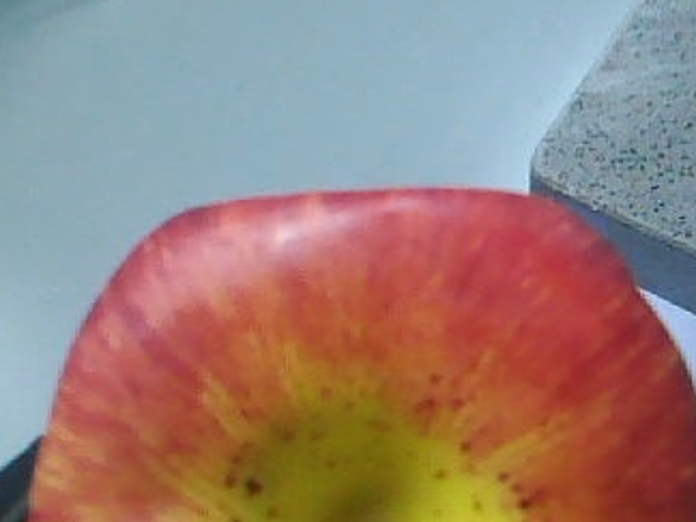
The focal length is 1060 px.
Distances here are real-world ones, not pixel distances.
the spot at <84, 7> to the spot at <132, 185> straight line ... 0.35 m
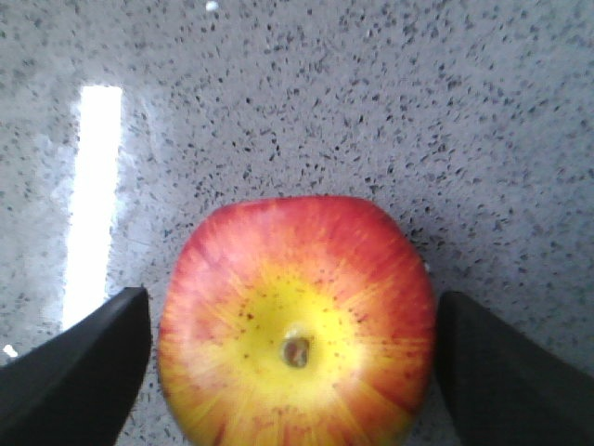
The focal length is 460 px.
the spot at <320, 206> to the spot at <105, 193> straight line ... 0.10 m
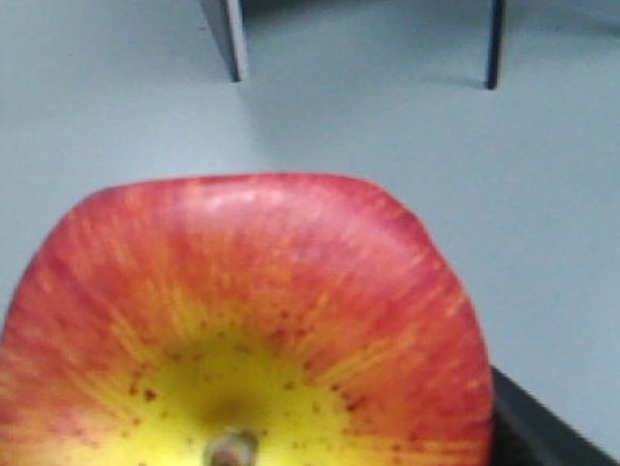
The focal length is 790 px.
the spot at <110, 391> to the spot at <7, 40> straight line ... 1.68 m
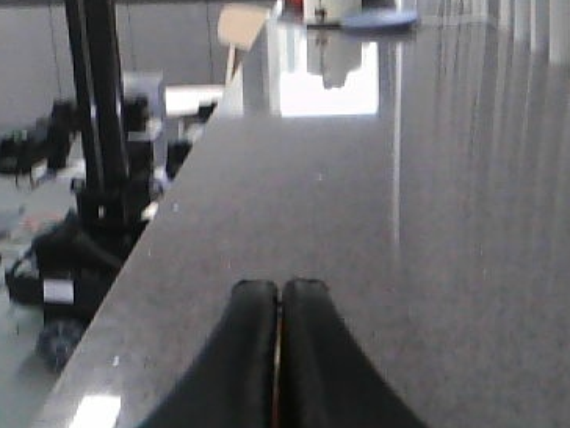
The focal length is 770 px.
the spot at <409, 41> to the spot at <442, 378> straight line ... 1.51 m
